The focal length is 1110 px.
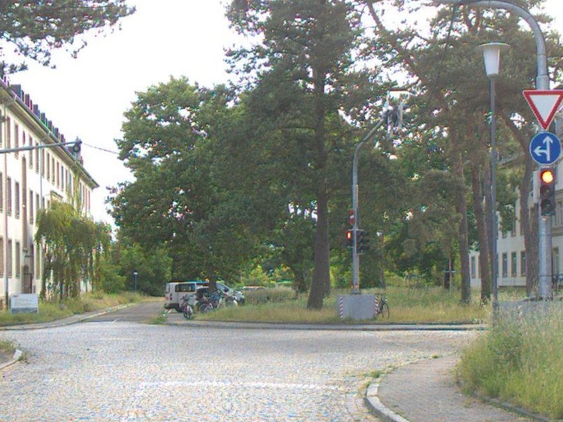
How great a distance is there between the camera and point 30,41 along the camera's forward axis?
27.8 meters

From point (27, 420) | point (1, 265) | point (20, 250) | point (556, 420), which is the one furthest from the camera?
point (20, 250)

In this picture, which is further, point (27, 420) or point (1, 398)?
point (1, 398)

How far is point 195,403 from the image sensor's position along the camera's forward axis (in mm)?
14343

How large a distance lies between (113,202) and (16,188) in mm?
7354

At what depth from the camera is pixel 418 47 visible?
4509 centimetres

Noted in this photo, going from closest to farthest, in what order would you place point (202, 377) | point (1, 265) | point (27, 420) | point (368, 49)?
point (27, 420)
point (202, 377)
point (368, 49)
point (1, 265)

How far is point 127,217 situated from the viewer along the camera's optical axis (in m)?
62.5

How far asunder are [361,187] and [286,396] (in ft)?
101

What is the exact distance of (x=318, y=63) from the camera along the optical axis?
46.3 metres

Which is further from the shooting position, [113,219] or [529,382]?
[113,219]

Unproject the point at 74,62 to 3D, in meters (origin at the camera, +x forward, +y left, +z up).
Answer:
(27.38, 5.10, 3.51)

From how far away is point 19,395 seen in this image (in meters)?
16.1

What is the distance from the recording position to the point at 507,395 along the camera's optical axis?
1327 cm

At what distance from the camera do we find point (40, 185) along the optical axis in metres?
77.5

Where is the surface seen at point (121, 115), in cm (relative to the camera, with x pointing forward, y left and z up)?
(6586, 949, 541)

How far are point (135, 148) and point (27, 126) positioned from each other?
34.8ft

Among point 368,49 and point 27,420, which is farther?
point 368,49

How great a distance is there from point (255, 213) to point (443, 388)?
32011mm

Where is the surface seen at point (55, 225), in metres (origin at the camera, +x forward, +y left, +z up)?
(71.67, 14.75, -0.88)

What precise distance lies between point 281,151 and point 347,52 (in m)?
7.04

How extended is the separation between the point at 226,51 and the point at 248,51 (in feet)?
3.13

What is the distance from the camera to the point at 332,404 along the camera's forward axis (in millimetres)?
14915
